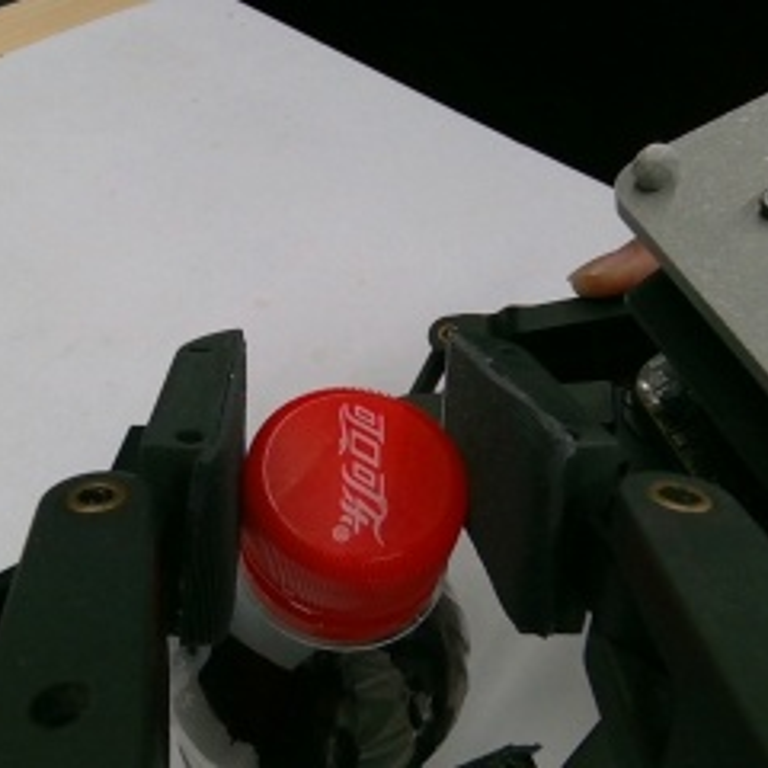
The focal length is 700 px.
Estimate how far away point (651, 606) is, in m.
0.064
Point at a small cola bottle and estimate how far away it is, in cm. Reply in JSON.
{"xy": [328, 689], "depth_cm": 12.3}
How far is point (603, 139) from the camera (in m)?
0.659
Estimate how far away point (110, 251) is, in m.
0.363
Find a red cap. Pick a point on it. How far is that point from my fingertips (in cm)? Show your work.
Where the fingertips would meet: at (360, 423), depth ≈ 11.2 cm
Red cap: at (356, 475), depth ≈ 9.3 cm
Ahead = object depth − fingertip depth = 9.3 − 11.2 = -1.9 cm
Right of the fingertips ≈ -0.2 cm
Down from the fingertips ≈ 0.6 cm
Total distance = √(ahead² + right² + down²) = √((-1.9)² + (-0.2)² + 0.6²) = 2.0 cm
